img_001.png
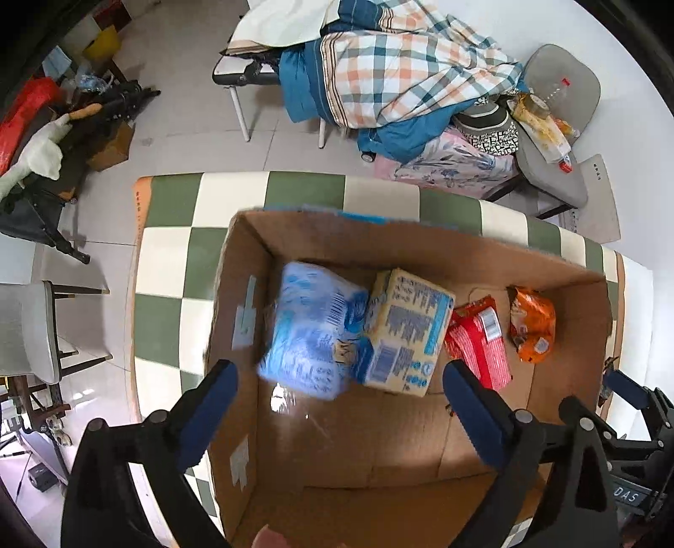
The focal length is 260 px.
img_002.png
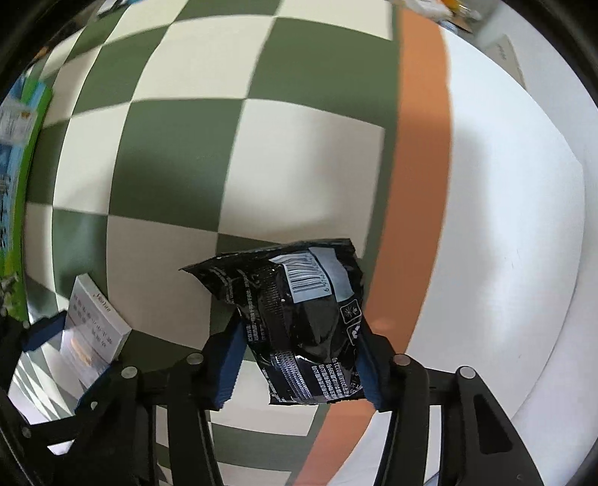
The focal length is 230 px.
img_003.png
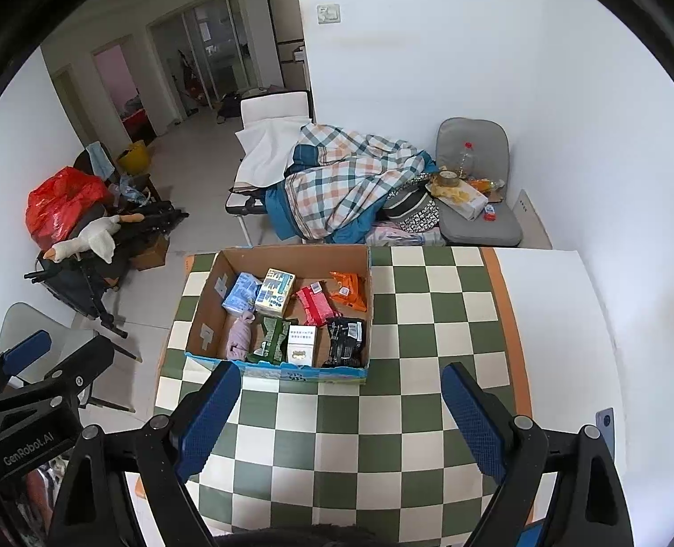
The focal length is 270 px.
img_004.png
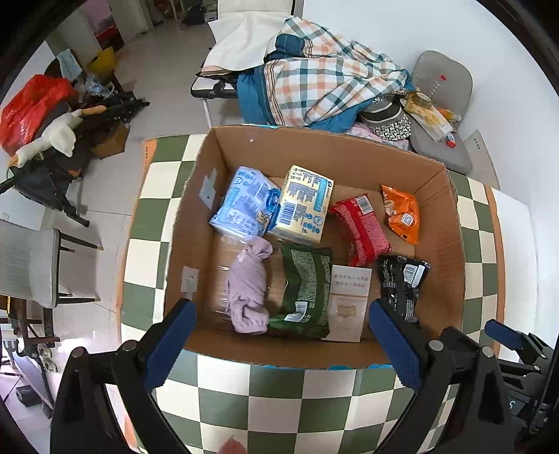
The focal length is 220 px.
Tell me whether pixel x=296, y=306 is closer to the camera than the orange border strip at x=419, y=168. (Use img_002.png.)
yes
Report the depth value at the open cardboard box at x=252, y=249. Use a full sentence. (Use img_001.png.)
The depth at the open cardboard box at x=252, y=249 is 17.5 centimetres.
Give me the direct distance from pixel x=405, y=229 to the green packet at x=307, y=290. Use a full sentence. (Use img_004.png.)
Going straight from pixel x=405, y=229 to the green packet at x=307, y=290 covers 17.9 centimetres.
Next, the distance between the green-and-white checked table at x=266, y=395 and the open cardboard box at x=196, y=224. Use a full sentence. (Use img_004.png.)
The distance of the green-and-white checked table at x=266, y=395 from the open cardboard box at x=196, y=224 is about 27.1 centimetres.
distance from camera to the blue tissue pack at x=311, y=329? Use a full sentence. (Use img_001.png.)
From the lens, the blue tissue pack at x=311, y=329 is about 19.7 centimetres away.
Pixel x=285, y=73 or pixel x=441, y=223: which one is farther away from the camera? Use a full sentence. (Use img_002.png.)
Of the two, pixel x=285, y=73 and pixel x=441, y=223, the farther is pixel x=441, y=223.
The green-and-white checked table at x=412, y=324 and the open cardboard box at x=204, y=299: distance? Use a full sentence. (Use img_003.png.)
The green-and-white checked table at x=412, y=324 and the open cardboard box at x=204, y=299 are 45.1 centimetres apart.
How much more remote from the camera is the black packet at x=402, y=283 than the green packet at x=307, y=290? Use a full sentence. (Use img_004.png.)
The additional distance from the camera to the black packet at x=402, y=283, beyond the green packet at x=307, y=290, is 3.7 centimetres.
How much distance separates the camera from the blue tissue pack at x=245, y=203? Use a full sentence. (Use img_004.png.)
The camera sees the blue tissue pack at x=245, y=203 at a depth of 28.0 centimetres.
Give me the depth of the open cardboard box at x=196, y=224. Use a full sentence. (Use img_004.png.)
From where the picture was taken, the open cardboard box at x=196, y=224 is about 25.0 centimetres away.
